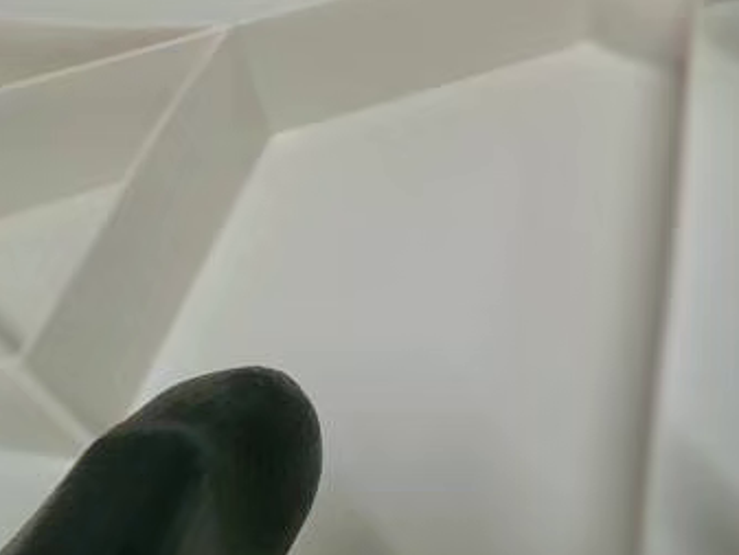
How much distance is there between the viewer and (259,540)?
0.088 metres

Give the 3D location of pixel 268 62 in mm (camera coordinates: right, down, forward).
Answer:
(-27, -59, 258)

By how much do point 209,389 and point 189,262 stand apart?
0.144 meters

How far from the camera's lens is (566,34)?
0.884ft

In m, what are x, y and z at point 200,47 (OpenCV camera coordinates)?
(-0.043, -0.060, 0.244)

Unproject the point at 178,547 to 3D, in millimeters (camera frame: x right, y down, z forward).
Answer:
(-14, 20, 68)

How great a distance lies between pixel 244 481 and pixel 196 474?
1.1 cm

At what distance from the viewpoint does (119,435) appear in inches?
3.12

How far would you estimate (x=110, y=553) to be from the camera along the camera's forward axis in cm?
6.4

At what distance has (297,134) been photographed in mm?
269

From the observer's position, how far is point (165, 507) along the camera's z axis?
0.069 m

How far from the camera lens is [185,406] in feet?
0.279

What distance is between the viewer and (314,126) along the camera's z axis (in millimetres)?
271

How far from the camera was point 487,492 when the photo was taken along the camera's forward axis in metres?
0.171
